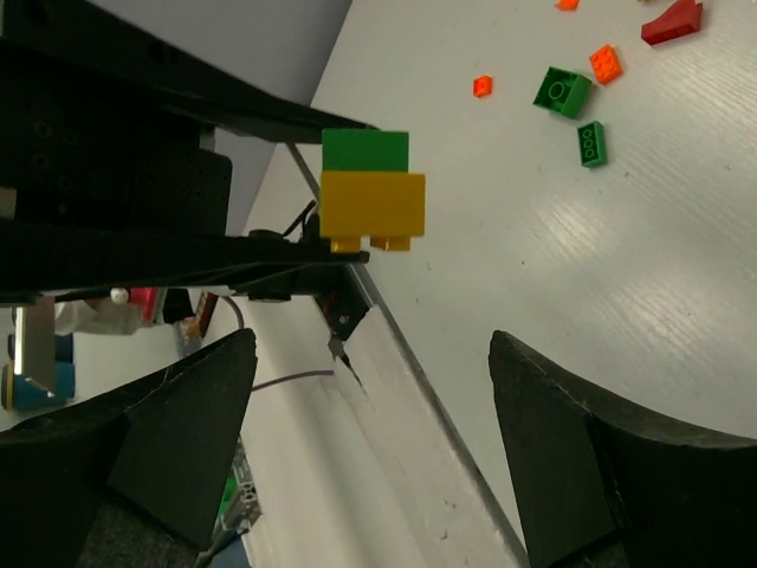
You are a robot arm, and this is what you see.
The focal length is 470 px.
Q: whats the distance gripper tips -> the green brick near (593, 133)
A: ~0.299m.
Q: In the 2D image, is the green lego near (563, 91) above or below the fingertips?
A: Above.
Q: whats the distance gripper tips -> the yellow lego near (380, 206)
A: ~0.042m.
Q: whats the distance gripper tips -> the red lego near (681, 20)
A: ~0.319m.
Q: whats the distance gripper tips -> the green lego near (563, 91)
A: ~0.311m.
